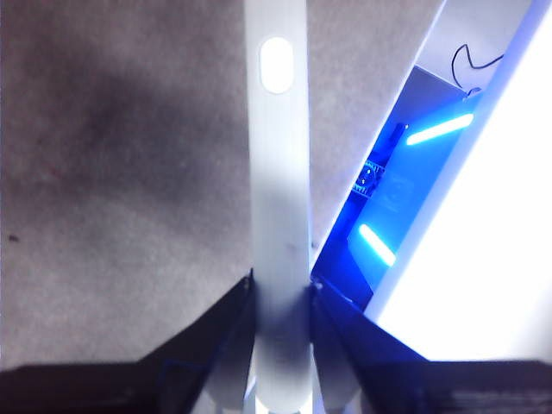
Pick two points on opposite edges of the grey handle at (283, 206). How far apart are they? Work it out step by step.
Actual size ≈ 1.7 cm
Edge pixels: (251, 207), (310, 206)
Size in pixels = √((310 - 251)² + (207 - 206)²) = 59 px
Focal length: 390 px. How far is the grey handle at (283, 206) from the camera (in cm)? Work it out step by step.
Depth = focal length · actual size / size in pixels = 390 · 1.7 / 59 = 11.2 cm
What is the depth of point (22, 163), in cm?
20.4
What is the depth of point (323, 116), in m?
0.21
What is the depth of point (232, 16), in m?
0.20
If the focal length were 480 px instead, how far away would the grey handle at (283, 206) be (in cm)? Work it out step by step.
Depth = focal length · actual size / size in pixels = 480 · 1.7 / 59 = 13.8 cm
